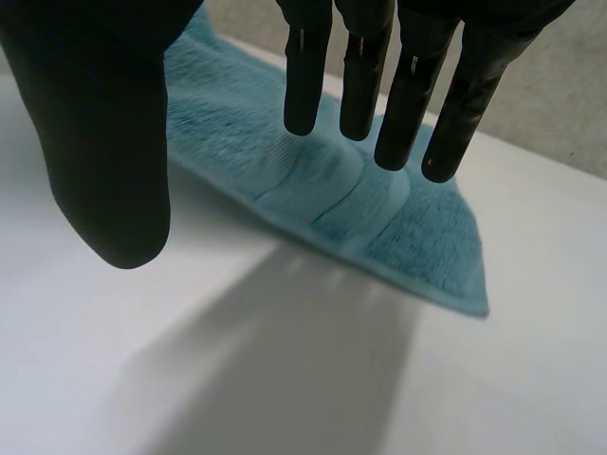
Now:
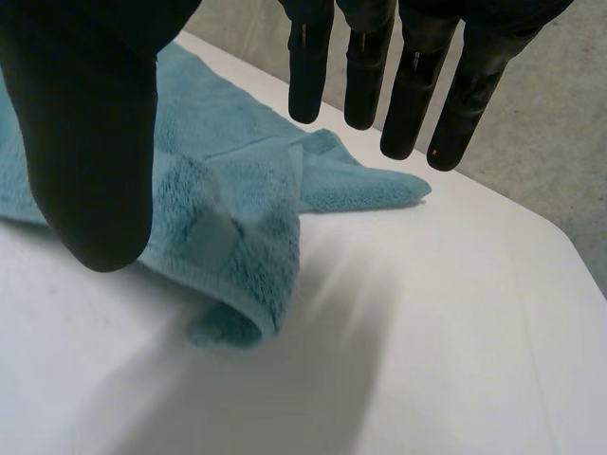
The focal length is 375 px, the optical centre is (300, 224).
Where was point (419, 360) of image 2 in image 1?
out of view
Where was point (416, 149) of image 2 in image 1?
[551, 158]
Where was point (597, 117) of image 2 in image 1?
out of view
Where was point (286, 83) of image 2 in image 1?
hidden
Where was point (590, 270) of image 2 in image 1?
out of view
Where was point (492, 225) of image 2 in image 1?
out of view
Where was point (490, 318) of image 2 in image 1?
out of view
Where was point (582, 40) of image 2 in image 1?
out of view
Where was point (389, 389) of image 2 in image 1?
out of view
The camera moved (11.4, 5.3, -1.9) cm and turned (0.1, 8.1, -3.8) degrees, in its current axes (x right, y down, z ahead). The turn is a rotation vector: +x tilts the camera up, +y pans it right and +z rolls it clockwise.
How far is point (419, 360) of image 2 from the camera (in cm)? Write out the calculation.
Same point in image 1: out of view, so can't triangulate
Depth: about 21.8 cm
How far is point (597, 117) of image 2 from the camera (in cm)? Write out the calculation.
Same point in image 1: out of view, so can't triangulate
Depth: about 54.6 cm
